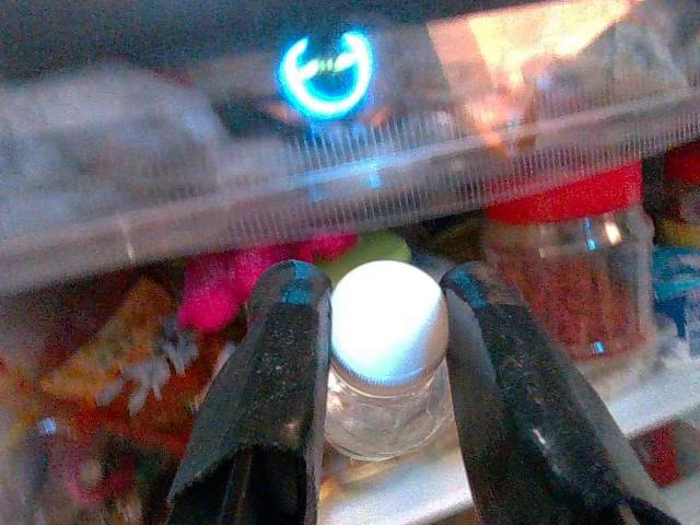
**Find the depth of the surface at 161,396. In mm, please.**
279 mm.

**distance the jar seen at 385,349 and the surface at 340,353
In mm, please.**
9 mm.

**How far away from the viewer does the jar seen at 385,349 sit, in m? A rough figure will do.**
0.09 m.

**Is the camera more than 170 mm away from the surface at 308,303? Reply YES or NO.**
NO.

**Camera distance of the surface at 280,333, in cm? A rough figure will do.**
7 cm.

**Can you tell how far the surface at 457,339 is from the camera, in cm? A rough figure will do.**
8 cm.

